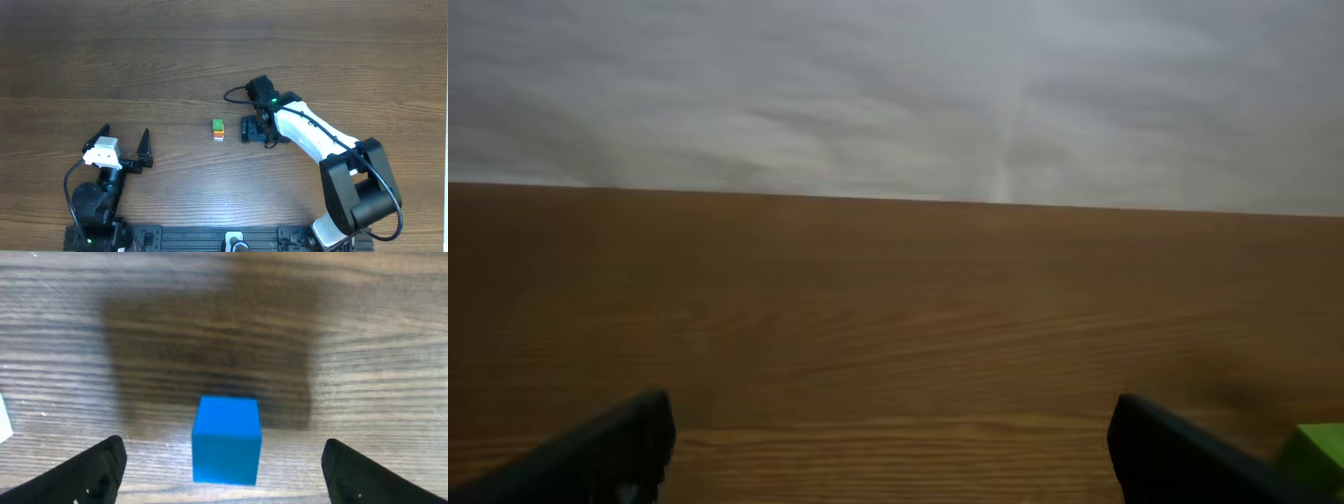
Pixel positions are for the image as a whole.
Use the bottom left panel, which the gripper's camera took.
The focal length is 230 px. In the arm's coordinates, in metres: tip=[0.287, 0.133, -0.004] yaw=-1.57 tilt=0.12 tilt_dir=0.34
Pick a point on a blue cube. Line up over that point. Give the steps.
Blue cube: at (227, 439)
Going straight down, the gripper lands at: (223, 450)
Offset right in the picture ≈ 0.002 m
Offset up in the picture ≈ 0.014 m
Picture right, in the arm's axes = (cos(yaw), sin(yaw)) = (cos(-1.57), sin(-1.57)) = (0.001, -1.000)
Picture up, in the arm's axes = (-sin(yaw), cos(yaw)) = (1.000, 0.001)
Move = offset right × picture right + offset up × picture up = 0.002 × (0.001, -1.000) + 0.014 × (1.000, 0.001) = (0.014, -0.002) m
Goal = tip + move = (0.287, 0.133) + (0.014, -0.002) = (0.301, 0.131) m
Length of the move = √(0.014² + (-0.002)²) = 0.014 m
Lined up before moving (within 0.02 m)? 0.014 < 0.02, so yes
